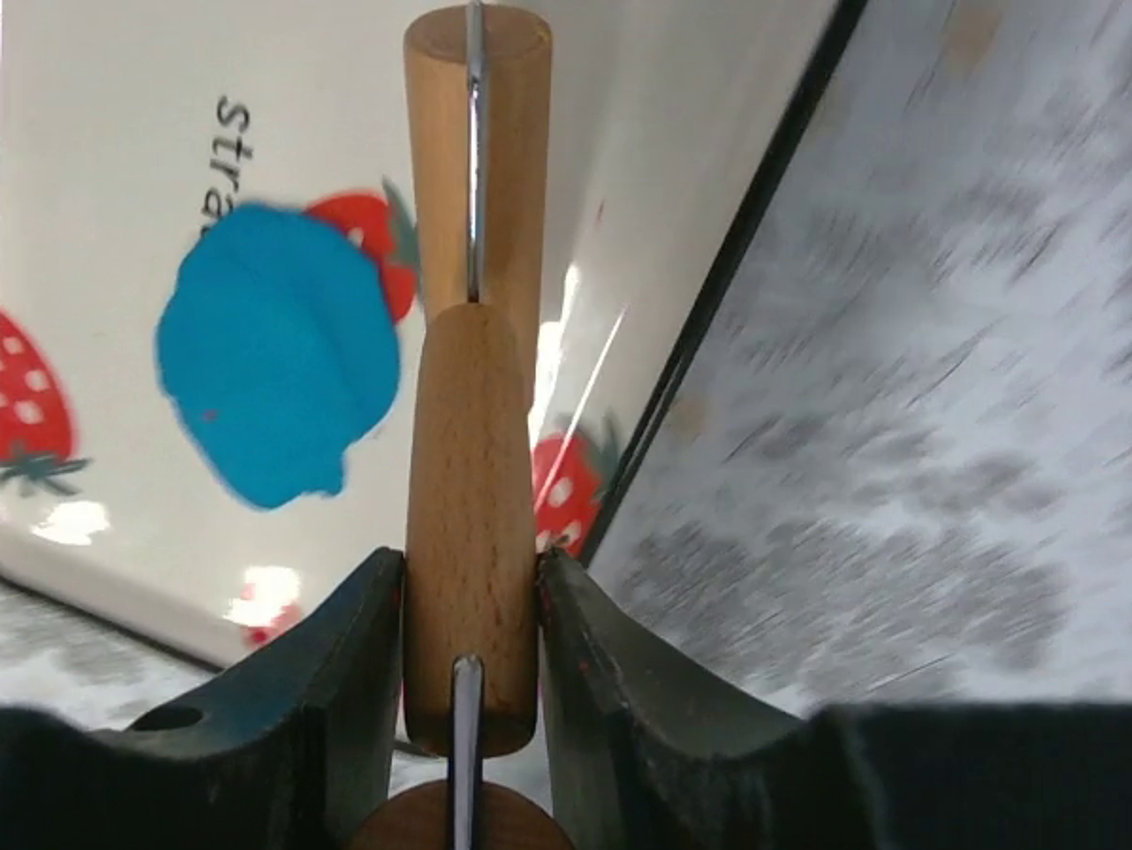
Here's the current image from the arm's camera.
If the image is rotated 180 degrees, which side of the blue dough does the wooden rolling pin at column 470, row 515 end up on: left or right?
left
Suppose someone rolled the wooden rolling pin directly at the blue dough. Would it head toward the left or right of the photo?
left
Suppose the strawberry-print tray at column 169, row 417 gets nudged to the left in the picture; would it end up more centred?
no
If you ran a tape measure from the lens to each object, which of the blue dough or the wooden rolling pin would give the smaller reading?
the wooden rolling pin
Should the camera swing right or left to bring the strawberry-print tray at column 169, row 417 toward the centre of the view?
left
